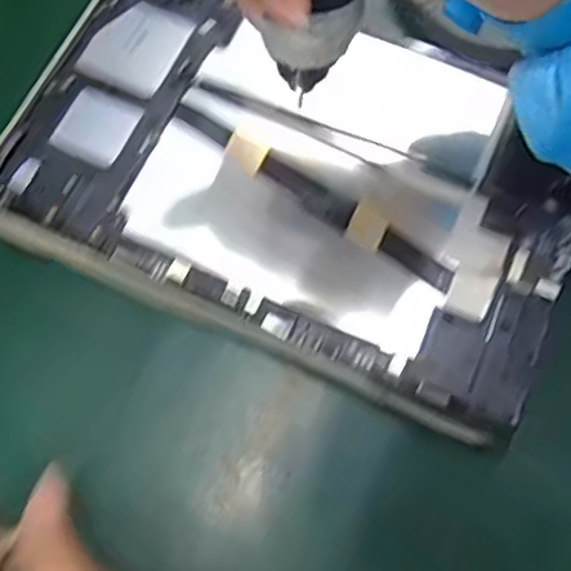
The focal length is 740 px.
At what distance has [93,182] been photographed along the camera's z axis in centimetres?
31.9

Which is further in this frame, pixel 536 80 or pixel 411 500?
pixel 411 500

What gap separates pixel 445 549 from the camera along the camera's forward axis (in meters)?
0.310

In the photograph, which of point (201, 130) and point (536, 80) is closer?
point (536, 80)

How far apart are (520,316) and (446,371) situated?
0.039 meters

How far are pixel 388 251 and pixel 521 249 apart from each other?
0.055 m

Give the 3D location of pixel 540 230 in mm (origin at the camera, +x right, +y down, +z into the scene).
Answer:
(108, -24, 311)

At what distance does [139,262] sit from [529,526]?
0.620 ft

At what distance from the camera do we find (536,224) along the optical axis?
31.2 cm

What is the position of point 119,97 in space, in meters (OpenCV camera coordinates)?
(-0.076, -0.086, 0.332)

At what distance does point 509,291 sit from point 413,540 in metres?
0.107

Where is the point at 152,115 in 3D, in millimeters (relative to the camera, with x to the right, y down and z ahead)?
(-60, -77, 328)

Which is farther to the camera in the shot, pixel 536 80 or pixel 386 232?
pixel 386 232

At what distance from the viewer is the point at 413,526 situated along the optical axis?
31.4 cm

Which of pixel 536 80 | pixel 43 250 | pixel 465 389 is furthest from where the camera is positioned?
pixel 43 250

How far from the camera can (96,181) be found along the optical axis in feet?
1.047

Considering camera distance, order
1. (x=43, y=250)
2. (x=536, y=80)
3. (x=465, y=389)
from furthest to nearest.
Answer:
1. (x=43, y=250)
2. (x=465, y=389)
3. (x=536, y=80)

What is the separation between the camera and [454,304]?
12.10 inches

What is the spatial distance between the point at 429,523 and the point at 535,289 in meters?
0.104

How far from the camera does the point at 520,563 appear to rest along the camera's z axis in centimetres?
30.5

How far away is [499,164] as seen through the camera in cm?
31.9

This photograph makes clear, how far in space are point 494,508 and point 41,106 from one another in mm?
257

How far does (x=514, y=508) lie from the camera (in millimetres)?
311
